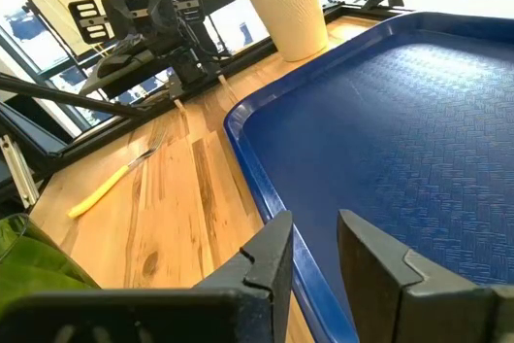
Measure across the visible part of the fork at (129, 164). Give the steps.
True span ≈ 20.9 cm
Endpoints: (72, 218), (165, 132)
Apparent span = sqrt((165 - 72)^2 + (218 - 132)^2) = 127 px
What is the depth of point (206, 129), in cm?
52.7
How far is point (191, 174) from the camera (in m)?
0.43
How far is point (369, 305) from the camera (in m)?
0.08
